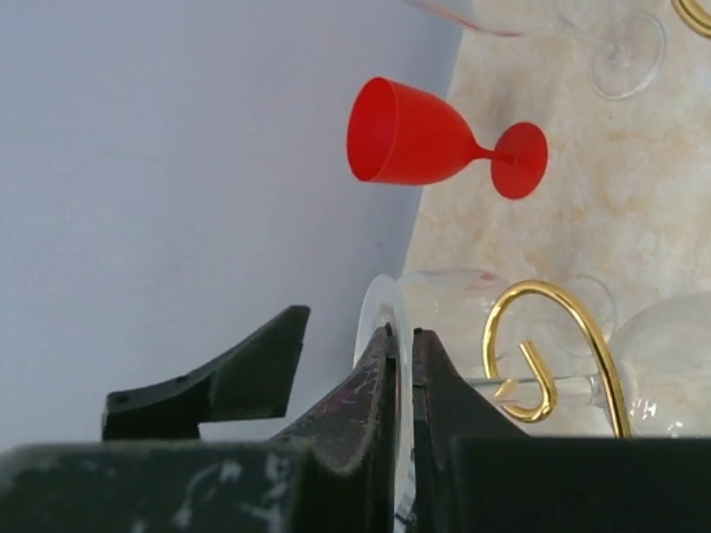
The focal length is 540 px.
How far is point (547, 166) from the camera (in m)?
0.498
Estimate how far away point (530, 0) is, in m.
0.351
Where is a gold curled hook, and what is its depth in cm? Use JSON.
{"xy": [693, 17], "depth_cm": 39.4}
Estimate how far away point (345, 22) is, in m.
0.592
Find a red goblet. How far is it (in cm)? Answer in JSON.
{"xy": [407, 137], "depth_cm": 40.7}
